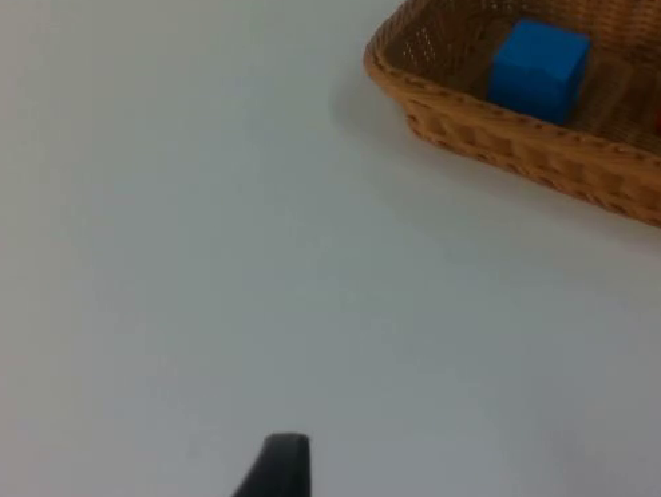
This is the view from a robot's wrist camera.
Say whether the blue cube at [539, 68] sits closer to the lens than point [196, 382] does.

no

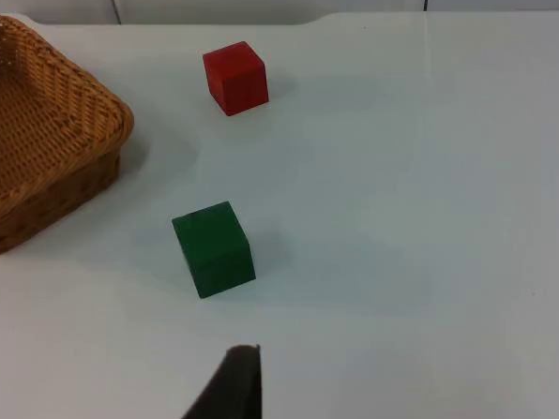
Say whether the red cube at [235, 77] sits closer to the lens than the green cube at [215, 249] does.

no

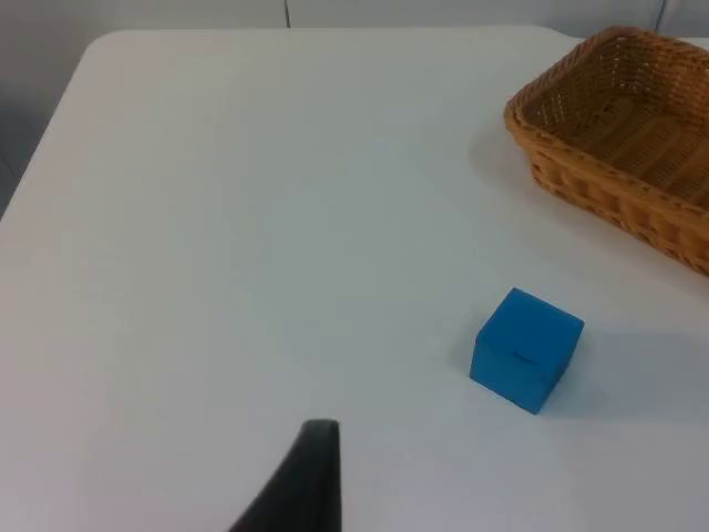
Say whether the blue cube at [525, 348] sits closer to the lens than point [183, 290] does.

yes

